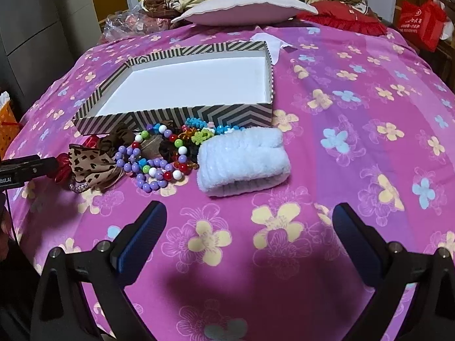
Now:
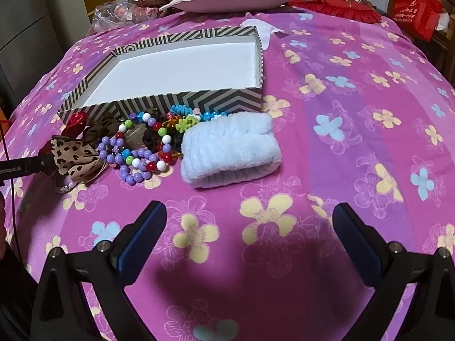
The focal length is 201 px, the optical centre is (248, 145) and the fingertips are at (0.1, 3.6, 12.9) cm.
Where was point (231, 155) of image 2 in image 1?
[245, 167]
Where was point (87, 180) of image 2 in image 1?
[103, 187]
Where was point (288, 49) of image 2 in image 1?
[297, 64]
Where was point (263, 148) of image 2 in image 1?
[274, 160]
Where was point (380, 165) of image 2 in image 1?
[383, 176]
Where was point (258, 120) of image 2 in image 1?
[269, 134]
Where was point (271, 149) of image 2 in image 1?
[282, 161]
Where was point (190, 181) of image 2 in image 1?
[206, 190]
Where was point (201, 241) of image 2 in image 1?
[214, 246]
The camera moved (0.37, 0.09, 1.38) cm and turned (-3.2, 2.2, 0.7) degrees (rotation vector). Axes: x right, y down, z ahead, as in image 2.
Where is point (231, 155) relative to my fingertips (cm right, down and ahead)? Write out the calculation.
Same point in image 1: (245, 167)
Lens distortion: small
Without the rotation = (245, 167) rotated by (3.2, -2.2, -0.7) degrees = (238, 156)
Parallax in x = 238 - 231 = 7 px, too small to triangulate
Depth by eye ≈ 13.9 cm
Right of the camera = (x - centre x) × depth / focal length = (231 - 248) × 13.9 / 201 = -1.2 cm
Down from the camera = (y - centre y) × depth / focal length = (155 - 145) × 13.9 / 201 = 0.7 cm
Offset = (right, down, depth) - fingertips = (-1.2, 0.7, 13.9) - (0.1, 3.6, 12.9) = (-1.3, -2.9, 1.0) cm
Would closing now pinch that exact spot? no
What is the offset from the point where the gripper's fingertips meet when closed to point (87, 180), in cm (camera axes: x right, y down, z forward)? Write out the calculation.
Same point in image 1: (103, 187)
Lens distortion: too large to triangulate
Depth by eye ≈ 16.8 cm
Right of the camera ≈ -17.9 cm
Down from the camera ≈ 4.0 cm
Offset = (right, down, depth) - fingertips = (-17.9, 4.0, 16.8) - (0.1, 3.6, 12.9) = (-18.0, 0.4, 3.9) cm
Would closing now pinch that exact spot? no
